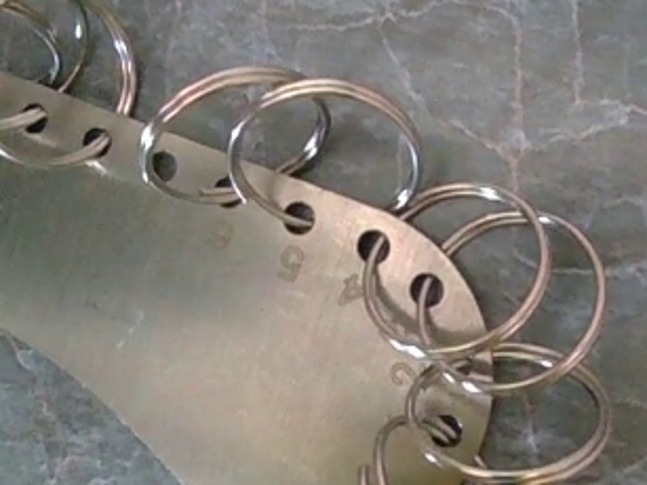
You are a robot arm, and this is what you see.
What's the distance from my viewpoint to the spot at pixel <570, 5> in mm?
99
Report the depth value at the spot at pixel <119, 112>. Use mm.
116
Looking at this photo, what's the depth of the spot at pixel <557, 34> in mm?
99
